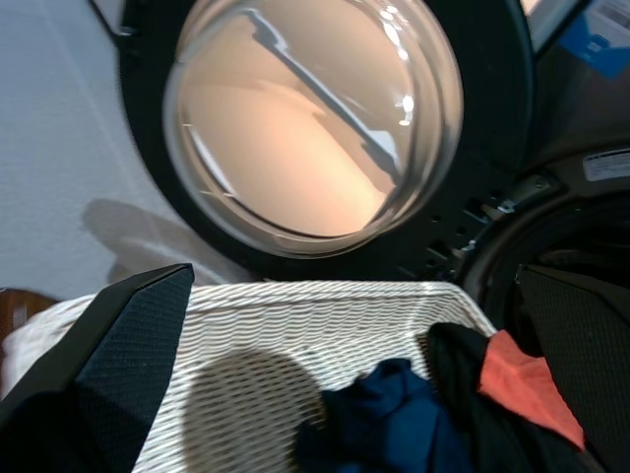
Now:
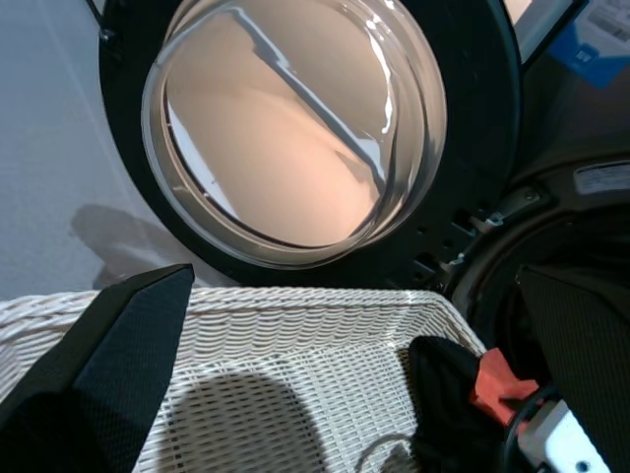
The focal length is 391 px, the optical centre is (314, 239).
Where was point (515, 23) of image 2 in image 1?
[528, 13]
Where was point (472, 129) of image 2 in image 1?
[487, 120]
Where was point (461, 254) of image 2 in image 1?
[472, 241]
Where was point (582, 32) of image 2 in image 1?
[593, 23]
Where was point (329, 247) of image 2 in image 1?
[346, 237]
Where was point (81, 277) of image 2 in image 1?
[94, 271]
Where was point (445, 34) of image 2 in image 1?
[462, 29]
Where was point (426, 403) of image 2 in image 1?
[444, 384]
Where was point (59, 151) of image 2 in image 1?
[65, 146]
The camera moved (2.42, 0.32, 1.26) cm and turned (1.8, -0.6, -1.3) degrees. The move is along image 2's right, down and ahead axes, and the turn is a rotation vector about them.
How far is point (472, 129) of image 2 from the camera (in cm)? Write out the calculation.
Same point in image 1: (487, 120)
Lens distortion: small
Without the rotation = (487, 120) rotated by (-1.8, 0.6, 1.3) degrees = (493, 137)
Disparity in x = 493 - 472 = 21 px
Pixels from centre = 493 - 314 = 179 px
Depth = (focal length × move right - pixels from centre × move ahead) / disparity = (391 × 2.42 - 179 × 1.26) / 21 = (946.22 - 225.54) / 21 = 720.68 / 21 = 34.3 cm
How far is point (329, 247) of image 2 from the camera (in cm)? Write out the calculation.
Same point in image 1: (346, 237)
Lens distortion: small
Without the rotation = (346, 237) rotated by (-1.8, 0.6, 1.3) degrees = (350, 250)
Disparity in x = 350 - 329 = 21 px
Pixels from centre = 350 - 314 = 36 px
Depth = (focal length × move right - pixels from centre × move ahead) / disparity = (391 × 2.42 - 36 × 1.26) / 21 = (946.22 - 45.36) / 21 = 900.86 / 21 = 42.9 cm
